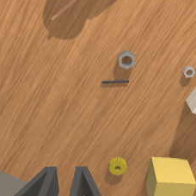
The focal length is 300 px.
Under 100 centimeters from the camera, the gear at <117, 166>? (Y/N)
Y
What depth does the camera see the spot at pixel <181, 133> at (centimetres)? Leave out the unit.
41.8
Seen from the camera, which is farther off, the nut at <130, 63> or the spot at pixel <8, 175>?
spot at pixel <8, 175>
